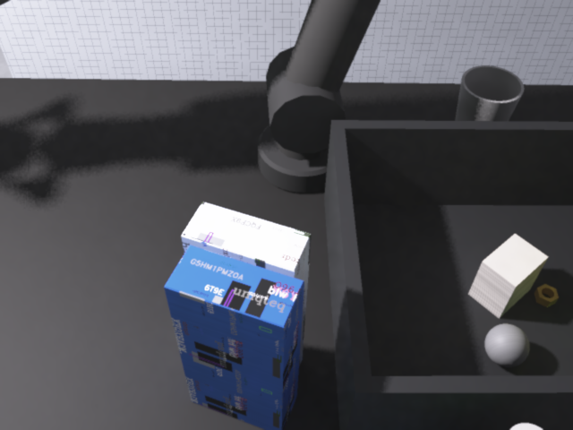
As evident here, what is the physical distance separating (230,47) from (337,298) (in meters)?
0.52

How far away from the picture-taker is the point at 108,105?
0.83 m

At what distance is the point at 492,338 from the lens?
564mm

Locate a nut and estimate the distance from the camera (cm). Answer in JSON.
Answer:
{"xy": [549, 292], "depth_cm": 63.1}

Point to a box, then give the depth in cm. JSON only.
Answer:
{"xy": [237, 336], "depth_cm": 42.9}

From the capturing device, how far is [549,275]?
0.65m

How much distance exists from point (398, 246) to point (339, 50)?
22.2 centimetres

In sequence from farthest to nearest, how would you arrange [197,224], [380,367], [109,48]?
[109,48] → [380,367] → [197,224]

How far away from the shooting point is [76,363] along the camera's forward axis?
57.8 cm

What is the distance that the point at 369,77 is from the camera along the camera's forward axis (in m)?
0.98

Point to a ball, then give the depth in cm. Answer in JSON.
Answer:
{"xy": [507, 345], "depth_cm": 55.4}

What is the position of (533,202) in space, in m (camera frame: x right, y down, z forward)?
(0.289, -0.015, 0.712)

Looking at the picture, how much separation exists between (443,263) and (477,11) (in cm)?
43.4

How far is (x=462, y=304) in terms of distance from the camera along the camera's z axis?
62.5 centimetres

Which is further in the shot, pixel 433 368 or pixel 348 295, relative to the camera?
pixel 433 368

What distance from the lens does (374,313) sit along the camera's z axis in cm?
61.6

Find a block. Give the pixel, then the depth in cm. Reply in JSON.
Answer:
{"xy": [507, 275], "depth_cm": 58.0}

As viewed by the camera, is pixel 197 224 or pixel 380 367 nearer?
pixel 197 224

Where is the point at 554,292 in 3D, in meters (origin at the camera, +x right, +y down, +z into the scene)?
(0.275, 0.079, 0.624)

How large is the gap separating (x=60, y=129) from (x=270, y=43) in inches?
13.32

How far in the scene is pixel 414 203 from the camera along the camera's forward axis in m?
0.71
